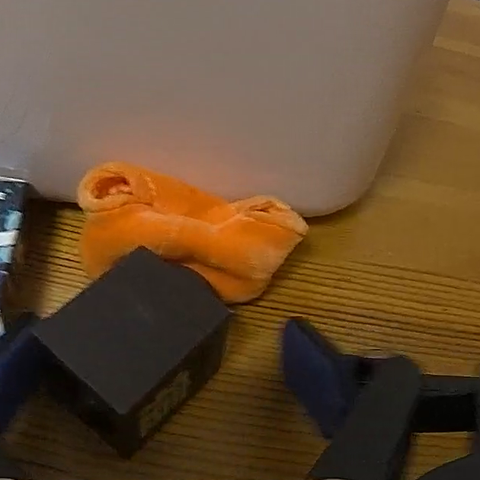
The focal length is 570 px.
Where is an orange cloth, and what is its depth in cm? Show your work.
Location: (235, 244)
Endpoints: (87, 216), (289, 252)
Span in the image = sqrt((289 - 87)**2 + (252 - 216)**2) = 205 px
True span ~ 6.0 cm
Depth = focal length * true span / span in the image = 570 * 6.0 / 205 = 16.7 cm
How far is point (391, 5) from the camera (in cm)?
12.8
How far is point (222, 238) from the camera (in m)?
0.160
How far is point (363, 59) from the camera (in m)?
0.140
